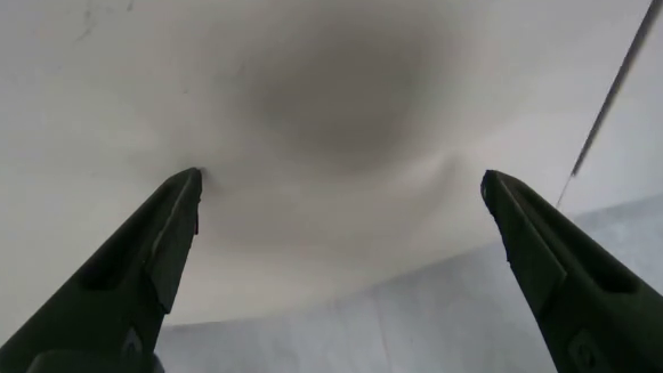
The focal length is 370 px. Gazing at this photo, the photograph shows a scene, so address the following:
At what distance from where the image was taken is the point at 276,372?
2.218 feet

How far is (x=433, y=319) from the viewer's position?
577 mm

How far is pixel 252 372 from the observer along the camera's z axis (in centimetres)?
69.4

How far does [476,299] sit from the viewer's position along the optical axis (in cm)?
55.8

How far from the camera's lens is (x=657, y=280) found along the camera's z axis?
0.48 metres

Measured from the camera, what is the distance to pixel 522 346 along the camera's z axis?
20.76 inches
